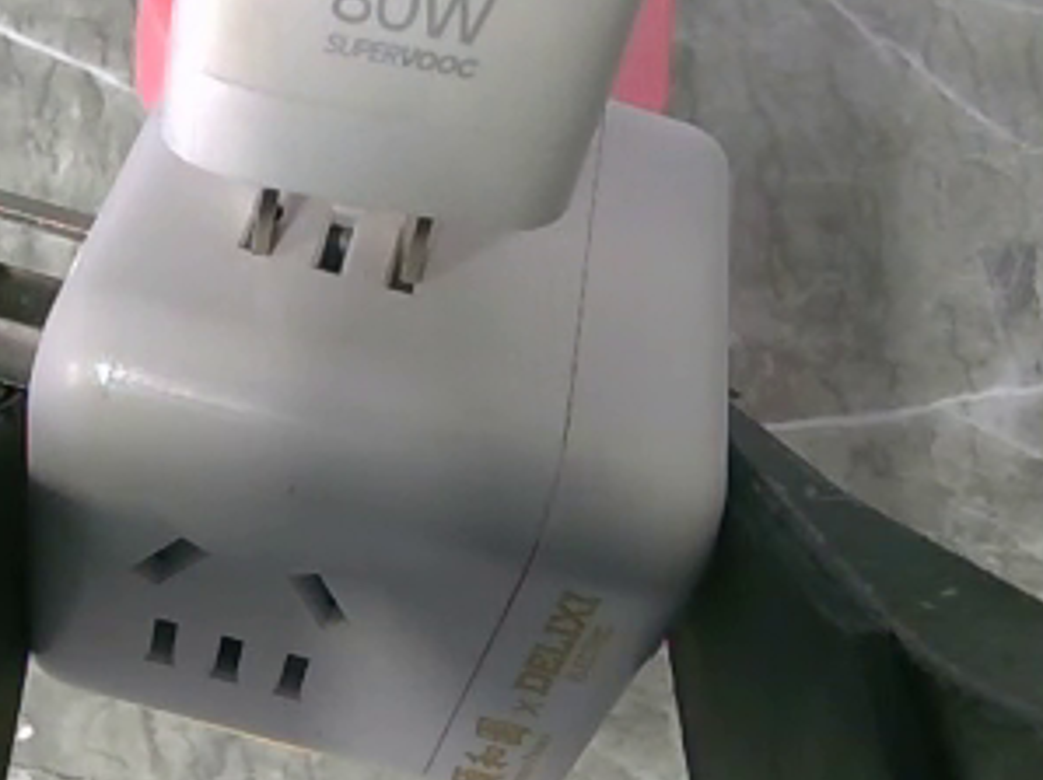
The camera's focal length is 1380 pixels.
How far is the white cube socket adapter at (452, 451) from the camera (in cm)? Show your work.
True size ≈ 5.7 cm
Edges: (29, 451), (722, 451)
Size in pixels = 722 - 29 = 693 px
Distance = focal length * true size / size in pixels = 1380 * 5.7 / 693 = 11.4 cm
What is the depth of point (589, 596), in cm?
11.2
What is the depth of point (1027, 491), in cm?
23.1
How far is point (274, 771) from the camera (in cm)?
27.3
